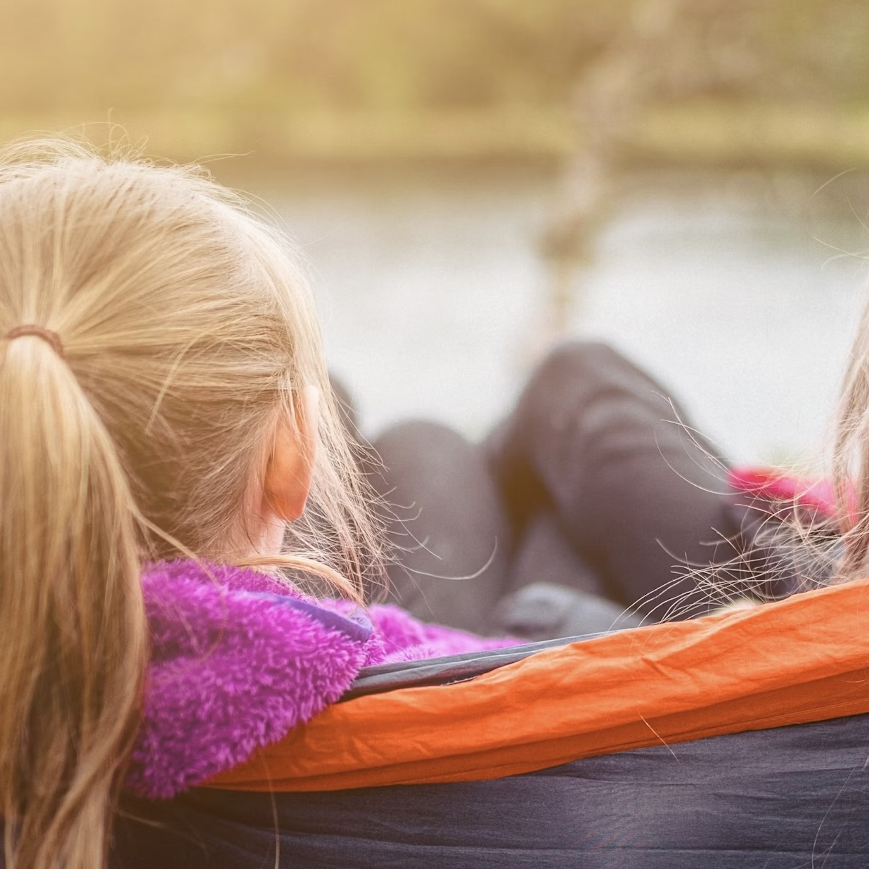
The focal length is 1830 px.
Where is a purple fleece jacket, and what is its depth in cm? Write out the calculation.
Location: (250, 665)
Edges: (142, 706), (501, 642)
Size in the image = sqrt((501 - 142)^2 + (706 - 642)^2) = 365 px
Real size ≈ 19.0 cm
Depth = focal length * real size / size in the image = 1830 * 19.0 / 365 = 95.3 cm
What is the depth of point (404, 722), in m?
0.98
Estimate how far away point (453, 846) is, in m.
1.00
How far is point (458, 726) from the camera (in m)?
0.98
